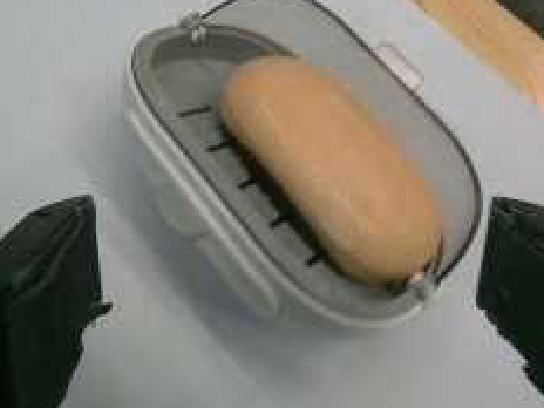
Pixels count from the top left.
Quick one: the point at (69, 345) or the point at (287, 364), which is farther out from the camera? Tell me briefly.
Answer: The point at (287, 364) is further.
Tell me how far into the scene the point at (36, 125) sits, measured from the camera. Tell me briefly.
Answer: About 20.9 cm from the camera.
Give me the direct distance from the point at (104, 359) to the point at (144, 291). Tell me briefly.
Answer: It's about 2.8 cm.
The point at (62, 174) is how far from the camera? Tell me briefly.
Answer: 20.3 cm or so.
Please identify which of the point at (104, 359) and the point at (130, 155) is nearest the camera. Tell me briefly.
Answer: The point at (104, 359) is closer to the camera.
